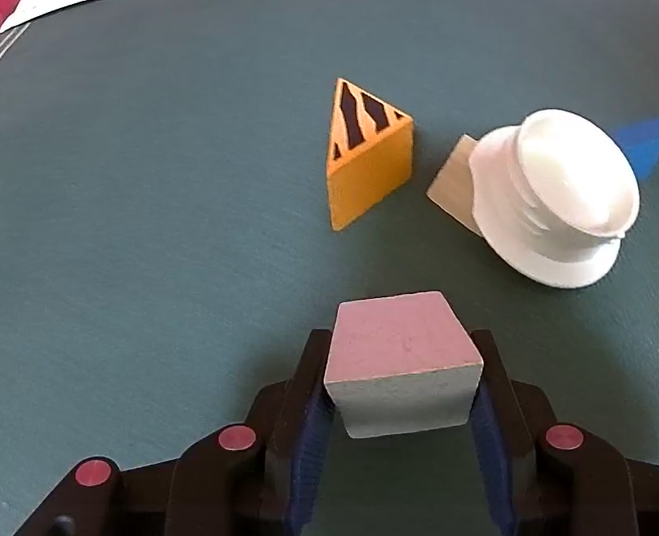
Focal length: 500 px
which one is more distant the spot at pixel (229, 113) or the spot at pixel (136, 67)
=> the spot at pixel (136, 67)
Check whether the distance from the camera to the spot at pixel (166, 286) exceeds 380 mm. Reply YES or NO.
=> NO
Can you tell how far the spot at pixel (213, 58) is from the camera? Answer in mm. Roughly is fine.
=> roughly 263 mm
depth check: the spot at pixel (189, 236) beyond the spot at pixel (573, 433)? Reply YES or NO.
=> YES
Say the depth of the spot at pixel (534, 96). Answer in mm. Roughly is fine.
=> roughly 219 mm
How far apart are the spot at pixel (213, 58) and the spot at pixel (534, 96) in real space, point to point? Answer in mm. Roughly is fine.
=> roughly 179 mm
